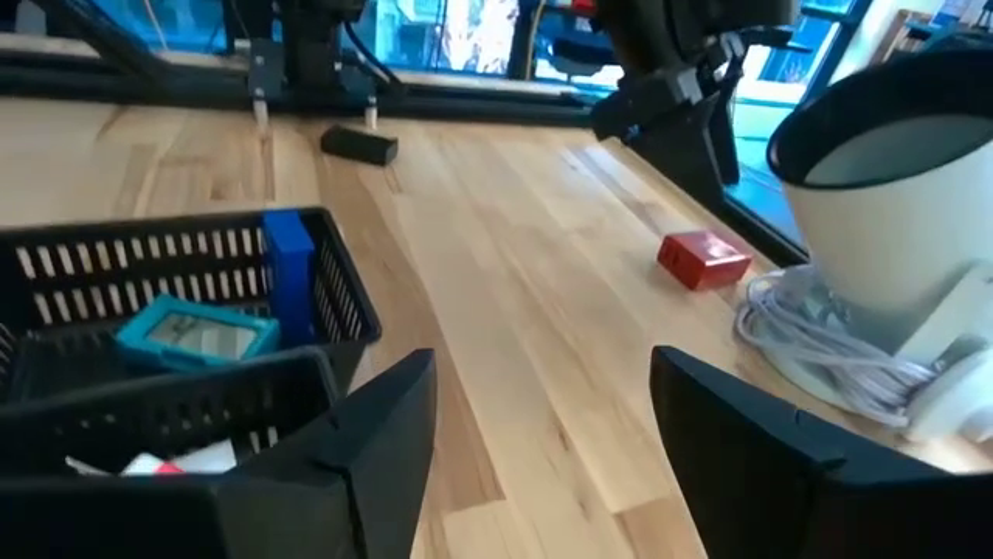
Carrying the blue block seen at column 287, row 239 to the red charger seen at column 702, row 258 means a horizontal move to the right in the frame.
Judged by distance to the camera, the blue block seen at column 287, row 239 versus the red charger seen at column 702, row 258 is closer.
